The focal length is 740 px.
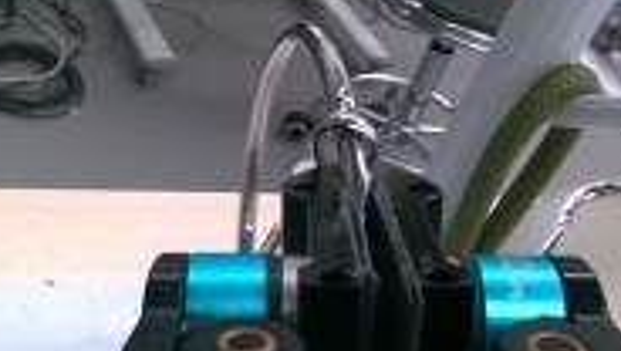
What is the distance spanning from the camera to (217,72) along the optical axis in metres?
1.694

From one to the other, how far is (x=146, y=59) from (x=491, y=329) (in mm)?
1529

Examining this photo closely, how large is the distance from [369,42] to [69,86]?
79.1cm

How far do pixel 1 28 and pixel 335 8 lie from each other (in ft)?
2.831

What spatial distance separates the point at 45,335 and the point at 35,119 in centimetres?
116.9

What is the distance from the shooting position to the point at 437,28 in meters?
1.234

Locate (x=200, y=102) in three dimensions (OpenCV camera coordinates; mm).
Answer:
(-238, -156, 1586)

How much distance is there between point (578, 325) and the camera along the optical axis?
0.250 feet

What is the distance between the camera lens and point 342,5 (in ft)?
6.646

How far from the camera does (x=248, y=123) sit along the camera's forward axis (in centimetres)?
158.8

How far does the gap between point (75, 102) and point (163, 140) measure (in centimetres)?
19.1

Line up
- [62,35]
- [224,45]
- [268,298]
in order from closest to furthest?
[268,298]
[62,35]
[224,45]

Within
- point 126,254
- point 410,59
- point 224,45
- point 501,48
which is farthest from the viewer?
point 410,59

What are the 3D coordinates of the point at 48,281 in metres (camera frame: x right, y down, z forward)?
(-0.119, 0.048, 0.328)

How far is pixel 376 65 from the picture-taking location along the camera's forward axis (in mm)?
1858

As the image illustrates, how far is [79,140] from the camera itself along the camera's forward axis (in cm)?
138.5

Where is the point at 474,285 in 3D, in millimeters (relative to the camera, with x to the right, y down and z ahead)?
(18, 12, 82)

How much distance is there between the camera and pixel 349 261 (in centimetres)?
8.8

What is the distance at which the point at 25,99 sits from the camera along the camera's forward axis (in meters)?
1.419

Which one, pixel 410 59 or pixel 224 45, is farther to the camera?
pixel 410 59

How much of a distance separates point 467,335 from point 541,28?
0.108 m

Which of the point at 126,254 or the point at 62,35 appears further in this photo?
the point at 62,35

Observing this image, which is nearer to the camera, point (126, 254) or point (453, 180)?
point (453, 180)
